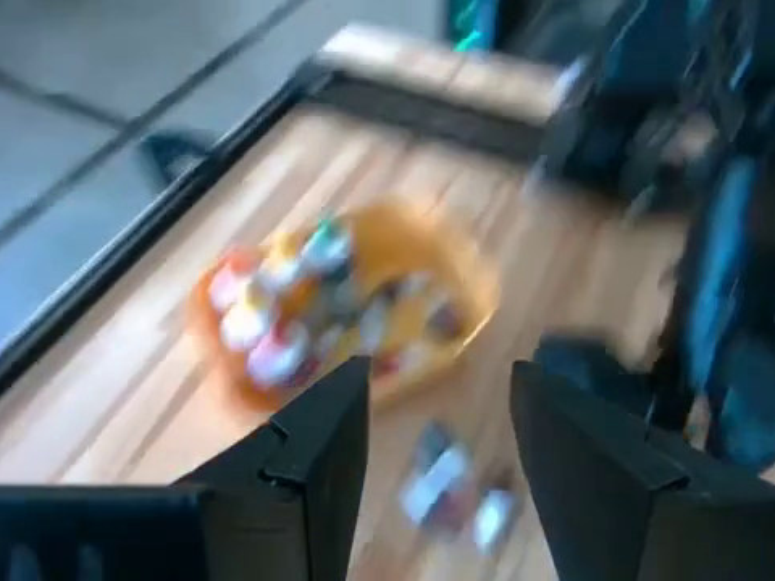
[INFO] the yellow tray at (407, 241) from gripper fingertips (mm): 350
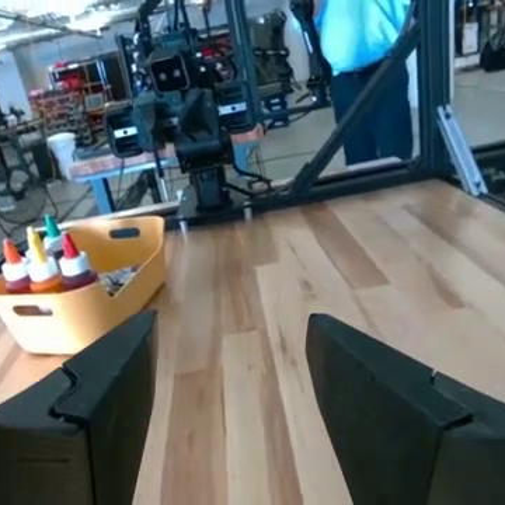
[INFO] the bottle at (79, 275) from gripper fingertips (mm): 362
